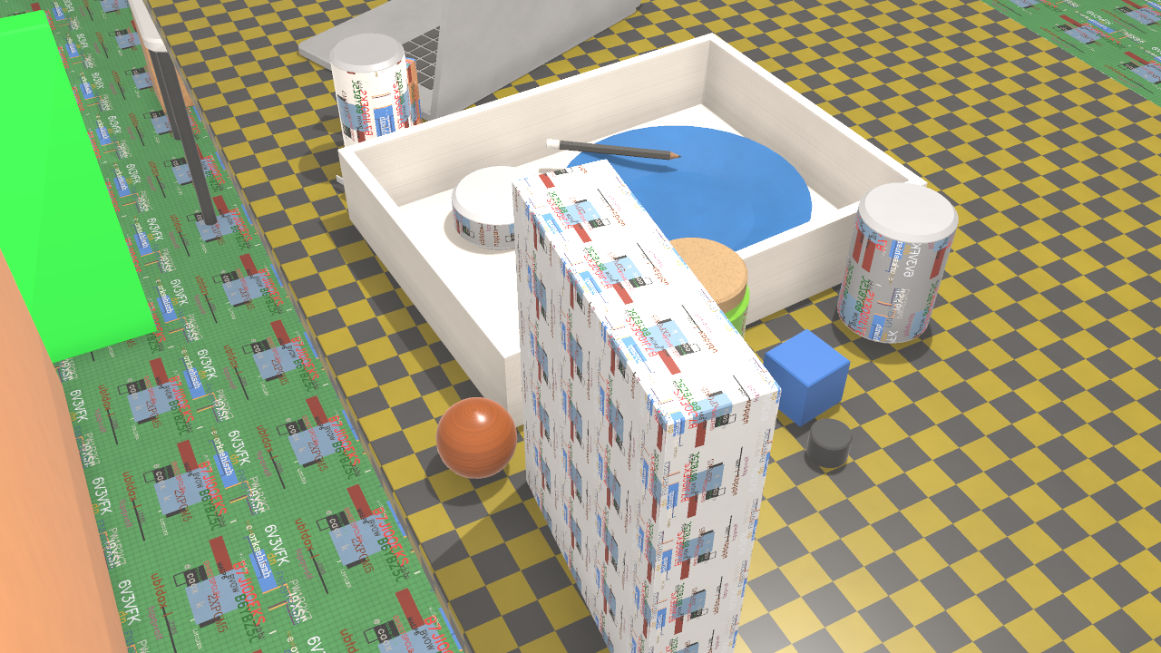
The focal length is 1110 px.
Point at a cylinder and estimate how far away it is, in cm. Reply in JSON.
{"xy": [829, 443], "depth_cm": 77.9}
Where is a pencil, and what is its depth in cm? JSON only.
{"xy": [610, 150], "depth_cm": 103.2}
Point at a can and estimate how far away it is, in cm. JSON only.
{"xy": [487, 207], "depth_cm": 95.4}
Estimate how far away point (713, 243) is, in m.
0.771
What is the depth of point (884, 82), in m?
1.181
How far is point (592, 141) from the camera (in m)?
1.091
